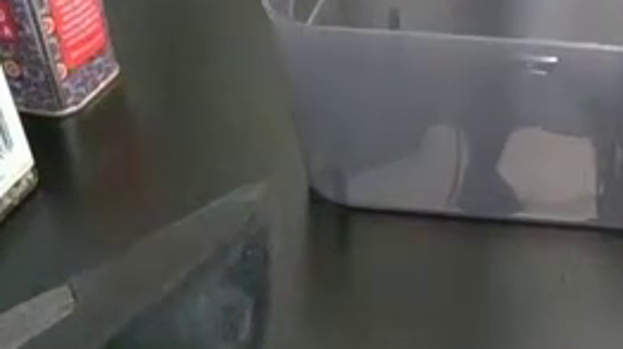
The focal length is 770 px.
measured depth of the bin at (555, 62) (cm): 24
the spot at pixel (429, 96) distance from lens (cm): 27
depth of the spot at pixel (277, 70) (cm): 40
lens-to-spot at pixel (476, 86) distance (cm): 26
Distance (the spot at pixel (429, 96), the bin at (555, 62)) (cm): 5
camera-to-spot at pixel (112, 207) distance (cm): 33
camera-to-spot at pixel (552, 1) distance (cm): 36
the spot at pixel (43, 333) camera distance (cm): 7
